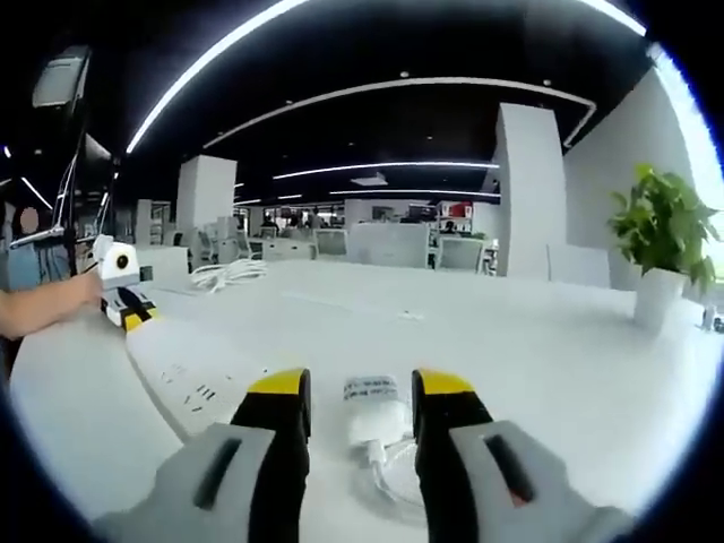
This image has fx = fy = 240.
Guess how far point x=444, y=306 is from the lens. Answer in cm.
46 cm
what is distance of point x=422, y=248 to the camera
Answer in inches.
49 in
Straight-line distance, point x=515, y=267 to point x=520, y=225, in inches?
21 in
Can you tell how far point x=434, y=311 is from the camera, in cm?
42 cm
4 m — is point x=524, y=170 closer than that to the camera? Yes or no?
Yes
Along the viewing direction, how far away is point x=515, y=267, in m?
2.52 m
